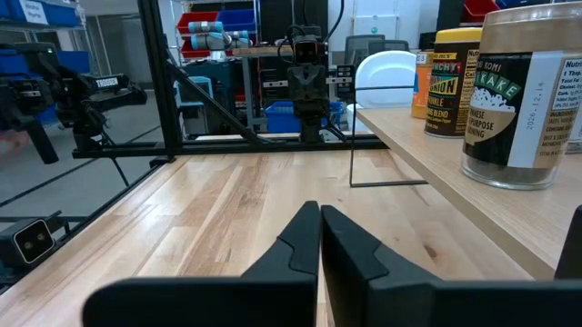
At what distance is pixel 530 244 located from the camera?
0.144 m

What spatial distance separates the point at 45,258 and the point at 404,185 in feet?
1.847

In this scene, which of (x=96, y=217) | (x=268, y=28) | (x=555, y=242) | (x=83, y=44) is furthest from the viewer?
(x=83, y=44)

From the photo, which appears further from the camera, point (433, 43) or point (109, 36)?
point (109, 36)

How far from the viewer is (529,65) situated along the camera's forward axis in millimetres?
168

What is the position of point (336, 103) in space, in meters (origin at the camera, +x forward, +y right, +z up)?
(2.405, 0.361, 0.512)

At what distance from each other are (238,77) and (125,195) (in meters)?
2.418

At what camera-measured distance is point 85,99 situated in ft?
2.469

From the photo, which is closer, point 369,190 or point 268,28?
point 369,190

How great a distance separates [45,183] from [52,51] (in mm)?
2316

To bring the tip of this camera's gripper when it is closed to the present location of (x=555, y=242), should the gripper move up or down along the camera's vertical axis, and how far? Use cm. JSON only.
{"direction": "down", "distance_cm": 1.9}

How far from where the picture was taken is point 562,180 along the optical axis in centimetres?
20.9

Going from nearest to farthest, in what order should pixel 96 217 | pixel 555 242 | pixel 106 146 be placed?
1. pixel 555 242
2. pixel 96 217
3. pixel 106 146

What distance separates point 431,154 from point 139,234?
0.403 meters

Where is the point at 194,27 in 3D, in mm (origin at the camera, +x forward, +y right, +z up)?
(2605, -873, 1228)

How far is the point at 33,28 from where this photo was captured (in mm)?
3192

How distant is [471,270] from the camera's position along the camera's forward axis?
333 millimetres

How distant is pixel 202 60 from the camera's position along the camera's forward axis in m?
2.510

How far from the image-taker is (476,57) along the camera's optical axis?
0.282 m

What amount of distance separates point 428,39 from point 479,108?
219 millimetres

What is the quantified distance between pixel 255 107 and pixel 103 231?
2.535 meters

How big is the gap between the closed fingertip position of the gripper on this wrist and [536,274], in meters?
0.110

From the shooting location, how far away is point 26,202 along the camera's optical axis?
7.344 feet

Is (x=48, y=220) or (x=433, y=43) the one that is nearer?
(x=433, y=43)

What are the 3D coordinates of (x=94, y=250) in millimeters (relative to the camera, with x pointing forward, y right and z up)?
(400, -271, -115)

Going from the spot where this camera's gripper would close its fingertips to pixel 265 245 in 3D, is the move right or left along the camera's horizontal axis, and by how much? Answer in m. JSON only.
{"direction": "left", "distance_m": 0.047}

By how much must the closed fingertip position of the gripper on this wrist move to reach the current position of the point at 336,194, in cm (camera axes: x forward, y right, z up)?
(41.5, 6.8, -3.3)
